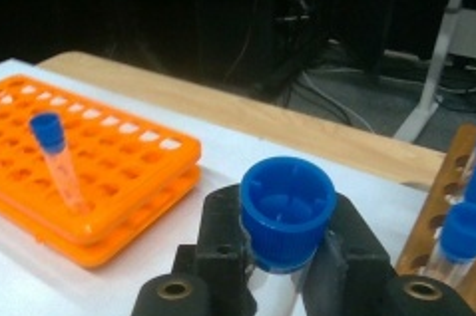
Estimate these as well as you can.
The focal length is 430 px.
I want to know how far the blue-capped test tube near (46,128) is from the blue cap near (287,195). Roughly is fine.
19 centimetres.
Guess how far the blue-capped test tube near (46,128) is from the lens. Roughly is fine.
23 centimetres.
